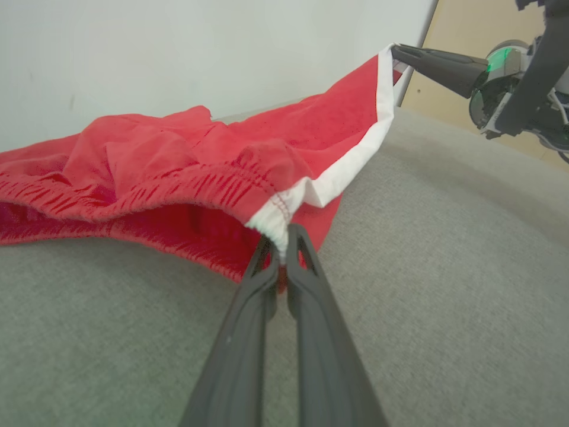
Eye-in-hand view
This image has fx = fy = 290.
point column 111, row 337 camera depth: 4.5 inches
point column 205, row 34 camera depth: 18.0 inches
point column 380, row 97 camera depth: 10.5 inches
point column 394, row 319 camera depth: 5.9 inches
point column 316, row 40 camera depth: 26.9 inches
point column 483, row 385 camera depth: 5.2 inches
